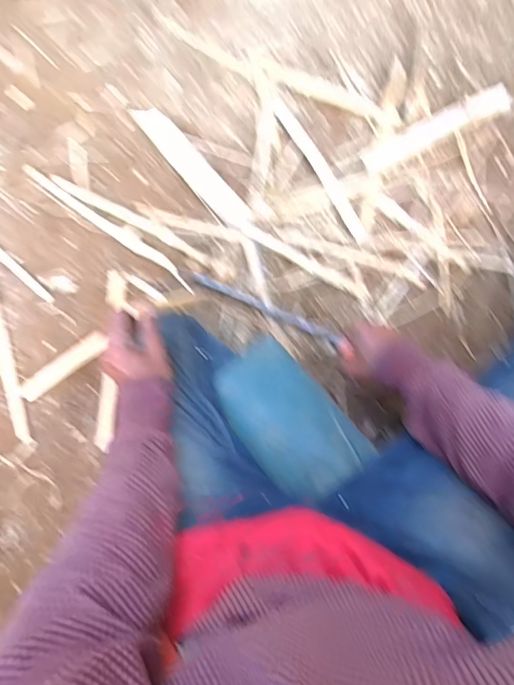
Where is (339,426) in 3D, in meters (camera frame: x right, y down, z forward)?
(0.105, 0.106, 0.593)

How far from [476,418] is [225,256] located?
40.1cm

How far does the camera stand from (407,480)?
1.598 feet

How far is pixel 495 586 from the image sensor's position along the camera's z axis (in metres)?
0.413

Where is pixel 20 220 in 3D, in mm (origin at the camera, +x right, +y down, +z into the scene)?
(-372, -193, 695)

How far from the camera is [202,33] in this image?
2.450 ft

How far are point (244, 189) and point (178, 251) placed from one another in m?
0.143

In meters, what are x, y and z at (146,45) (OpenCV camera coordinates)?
(-0.188, -0.504, 0.742)

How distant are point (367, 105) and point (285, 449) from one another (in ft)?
1.784

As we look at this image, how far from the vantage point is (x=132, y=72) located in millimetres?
733

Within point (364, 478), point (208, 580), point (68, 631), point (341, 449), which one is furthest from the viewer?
point (341, 449)

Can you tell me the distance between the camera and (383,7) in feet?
2.495

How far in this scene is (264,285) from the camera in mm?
670

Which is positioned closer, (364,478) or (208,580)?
(208,580)

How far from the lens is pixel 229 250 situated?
0.678 m

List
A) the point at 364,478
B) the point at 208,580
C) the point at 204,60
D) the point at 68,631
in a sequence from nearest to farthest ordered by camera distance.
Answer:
1. the point at 68,631
2. the point at 208,580
3. the point at 364,478
4. the point at 204,60

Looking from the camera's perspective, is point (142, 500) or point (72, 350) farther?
point (72, 350)

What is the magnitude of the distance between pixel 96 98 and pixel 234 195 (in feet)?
0.928

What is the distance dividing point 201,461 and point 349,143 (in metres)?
0.531

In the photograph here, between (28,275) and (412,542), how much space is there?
630mm

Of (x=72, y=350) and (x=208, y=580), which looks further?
(x=72, y=350)

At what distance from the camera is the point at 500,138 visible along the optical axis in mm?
699

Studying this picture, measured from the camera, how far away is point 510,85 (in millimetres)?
724
